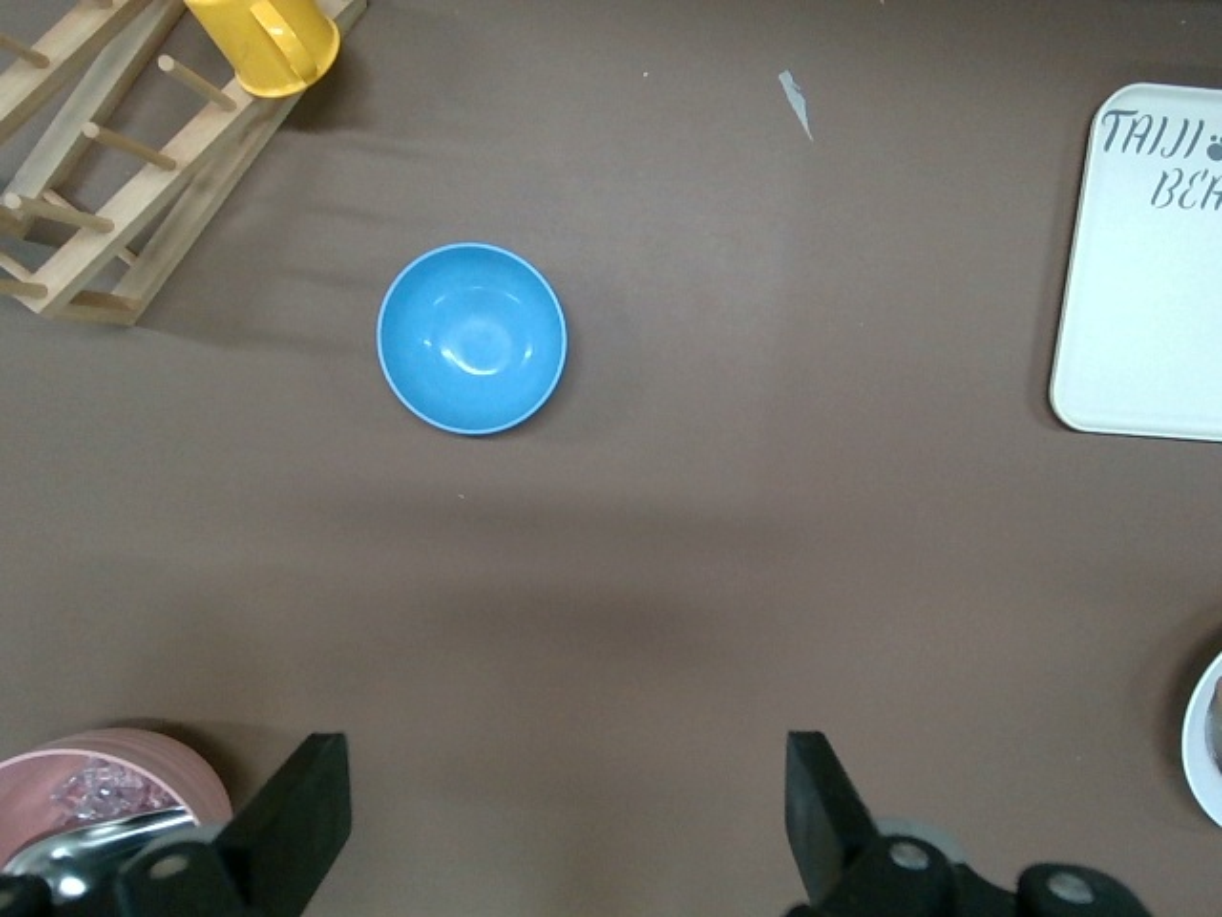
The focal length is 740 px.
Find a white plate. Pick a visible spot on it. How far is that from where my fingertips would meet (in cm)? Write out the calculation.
Where the fingertips would meet: at (570, 746), depth ≈ 16.4 cm
White plate: at (1138, 348), depth ≈ 59.3 cm
Ahead = object depth − fingertip depth = 59.3 − 16.4 = 42.9 cm
Right of the fingertips ≈ 43.3 cm
Down from the fingertips ≈ -15.8 cm
Straight-line distance = √(ahead² + right² + down²) = √(42.9² + 43.3² + (-15.8)²) = 63.0 cm
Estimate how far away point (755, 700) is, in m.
0.63
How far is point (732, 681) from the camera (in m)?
0.63
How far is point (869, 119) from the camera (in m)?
0.56
